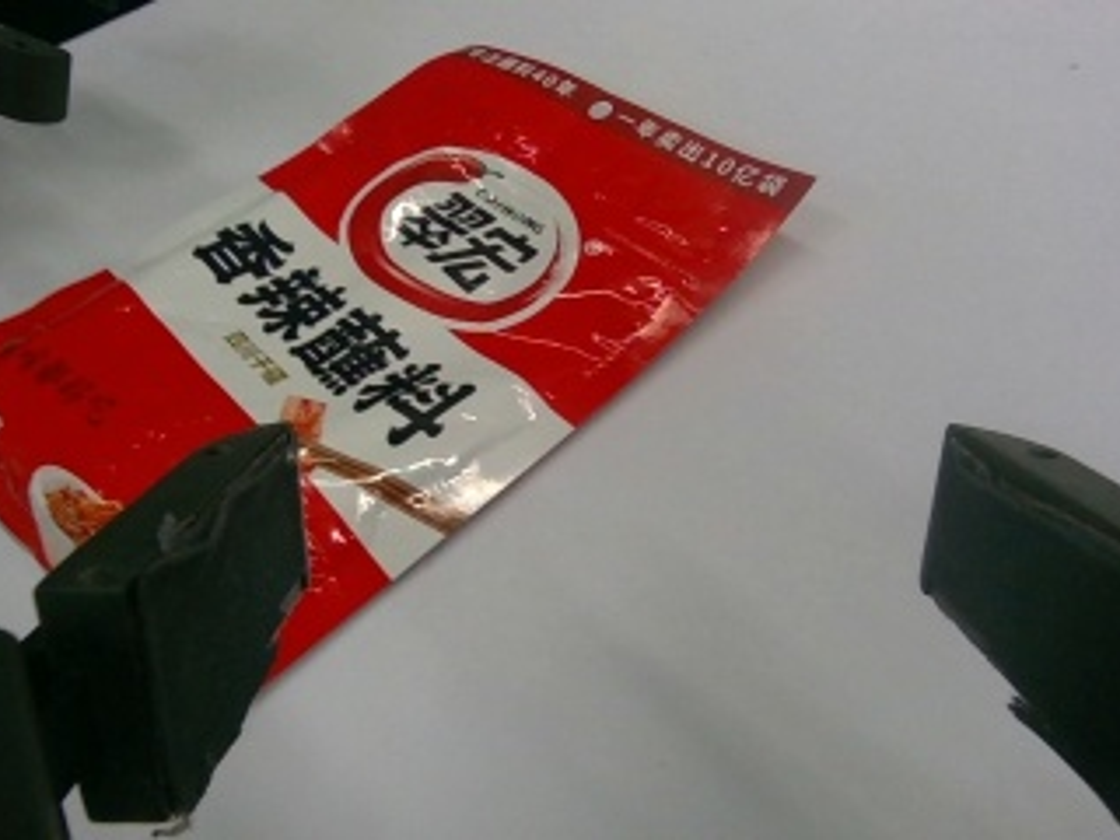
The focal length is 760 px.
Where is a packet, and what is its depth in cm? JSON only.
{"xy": [428, 288], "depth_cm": 22.6}
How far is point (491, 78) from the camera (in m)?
0.274
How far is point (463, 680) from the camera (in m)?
0.166
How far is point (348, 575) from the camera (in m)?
0.178
